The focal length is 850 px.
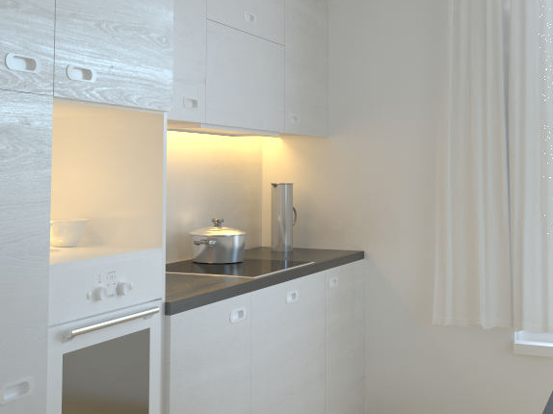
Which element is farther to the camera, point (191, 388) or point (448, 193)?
point (448, 193)

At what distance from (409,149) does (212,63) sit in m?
1.46

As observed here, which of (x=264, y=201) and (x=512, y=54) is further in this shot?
(x=264, y=201)

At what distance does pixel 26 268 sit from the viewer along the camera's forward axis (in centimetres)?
208

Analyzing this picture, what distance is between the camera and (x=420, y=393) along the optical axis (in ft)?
14.7

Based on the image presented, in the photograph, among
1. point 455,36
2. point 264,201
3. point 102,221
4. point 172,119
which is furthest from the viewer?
point 264,201

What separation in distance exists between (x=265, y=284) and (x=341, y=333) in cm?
97

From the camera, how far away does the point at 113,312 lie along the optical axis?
2.46m

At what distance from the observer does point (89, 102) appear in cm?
232

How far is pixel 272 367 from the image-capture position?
3.46 m

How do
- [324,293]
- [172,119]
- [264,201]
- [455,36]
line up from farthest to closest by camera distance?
1. [264,201]
2. [455,36]
3. [324,293]
4. [172,119]

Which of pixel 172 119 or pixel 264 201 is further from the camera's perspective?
pixel 264 201

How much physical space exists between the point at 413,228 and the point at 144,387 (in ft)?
7.09

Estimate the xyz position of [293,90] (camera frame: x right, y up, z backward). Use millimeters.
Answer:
(83, 568, -4148)

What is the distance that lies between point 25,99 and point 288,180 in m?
2.75

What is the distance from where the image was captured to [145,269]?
8.58 feet

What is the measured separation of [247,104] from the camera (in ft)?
12.0

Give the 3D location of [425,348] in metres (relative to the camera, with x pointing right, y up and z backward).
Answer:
(0.75, -0.71, -4.44)

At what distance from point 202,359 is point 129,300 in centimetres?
49

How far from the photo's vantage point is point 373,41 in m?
4.49

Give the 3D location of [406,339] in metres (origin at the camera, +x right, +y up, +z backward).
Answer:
(0.66, -0.67, -4.48)

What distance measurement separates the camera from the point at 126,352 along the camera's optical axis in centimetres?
253

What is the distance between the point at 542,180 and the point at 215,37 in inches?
69.2
